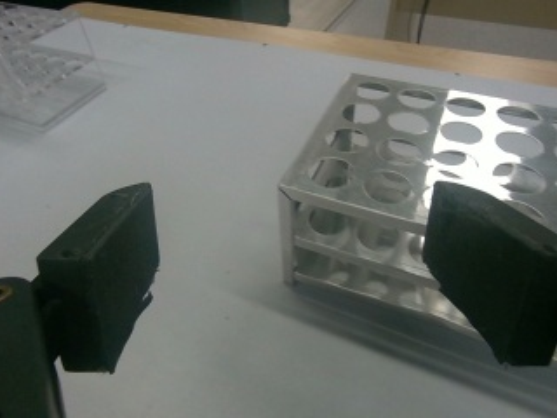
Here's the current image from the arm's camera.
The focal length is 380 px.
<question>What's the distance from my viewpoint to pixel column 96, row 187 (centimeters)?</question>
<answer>26.8 centimeters</answer>
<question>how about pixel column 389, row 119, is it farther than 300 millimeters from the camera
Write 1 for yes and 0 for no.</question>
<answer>0</answer>
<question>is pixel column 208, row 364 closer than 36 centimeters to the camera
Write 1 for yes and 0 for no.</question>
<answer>1</answer>
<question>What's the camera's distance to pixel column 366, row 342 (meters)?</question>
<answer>0.184 meters</answer>
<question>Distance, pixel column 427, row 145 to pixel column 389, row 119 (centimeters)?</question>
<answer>2.5 centimeters</answer>
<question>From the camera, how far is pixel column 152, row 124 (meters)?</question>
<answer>0.321 meters</answer>
